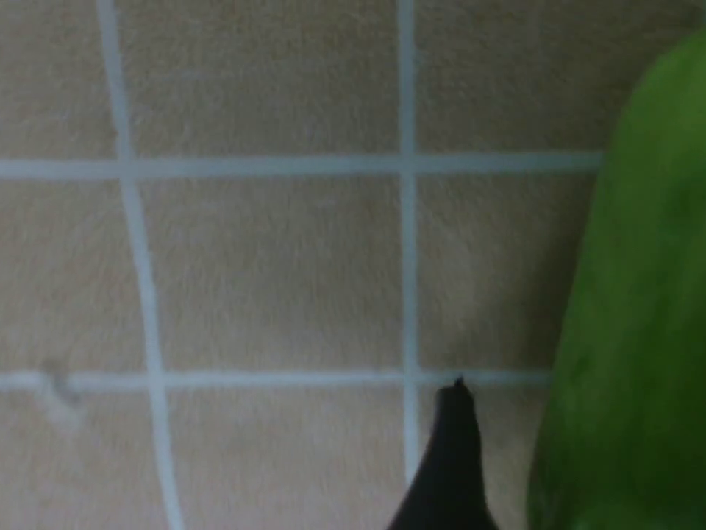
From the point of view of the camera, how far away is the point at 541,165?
0.383 ft

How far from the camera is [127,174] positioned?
0.12 meters

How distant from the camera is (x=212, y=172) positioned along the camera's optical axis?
12.1 cm

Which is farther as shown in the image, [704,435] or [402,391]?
[402,391]

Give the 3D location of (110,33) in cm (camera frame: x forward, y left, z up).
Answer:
(11.6, 4.1, 3.9)

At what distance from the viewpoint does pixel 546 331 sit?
12.5 cm

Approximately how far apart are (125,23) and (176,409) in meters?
0.07

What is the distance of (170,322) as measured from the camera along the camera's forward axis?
0.13 meters

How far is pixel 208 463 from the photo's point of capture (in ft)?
0.45

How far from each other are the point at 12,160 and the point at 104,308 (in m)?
0.03

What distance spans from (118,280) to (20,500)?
0.06 metres

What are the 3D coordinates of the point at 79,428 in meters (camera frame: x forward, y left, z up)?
(0.137, 0.055, -0.033)

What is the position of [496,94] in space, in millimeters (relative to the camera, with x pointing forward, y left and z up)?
(115, -25, 29)

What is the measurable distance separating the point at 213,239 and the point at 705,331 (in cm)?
8.3

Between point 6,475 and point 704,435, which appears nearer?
point 704,435

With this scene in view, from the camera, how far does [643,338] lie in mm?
95

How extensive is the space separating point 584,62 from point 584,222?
2.7 cm

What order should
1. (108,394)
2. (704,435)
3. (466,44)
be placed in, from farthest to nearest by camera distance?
1. (108,394)
2. (466,44)
3. (704,435)

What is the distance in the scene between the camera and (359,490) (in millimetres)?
137

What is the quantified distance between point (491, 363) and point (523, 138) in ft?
0.14

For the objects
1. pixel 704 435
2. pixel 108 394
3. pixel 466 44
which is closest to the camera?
pixel 704 435

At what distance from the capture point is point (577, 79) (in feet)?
0.37
